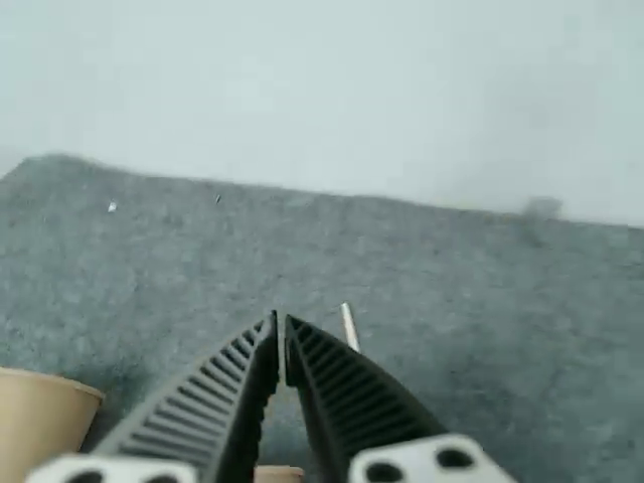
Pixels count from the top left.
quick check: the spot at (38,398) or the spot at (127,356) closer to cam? The spot at (38,398) is the nearer one.
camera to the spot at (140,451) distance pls I'd estimate 7.7 cm.
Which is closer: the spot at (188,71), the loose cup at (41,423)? The loose cup at (41,423), by the look of it.
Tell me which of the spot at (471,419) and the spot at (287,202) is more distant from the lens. It would be the spot at (287,202).
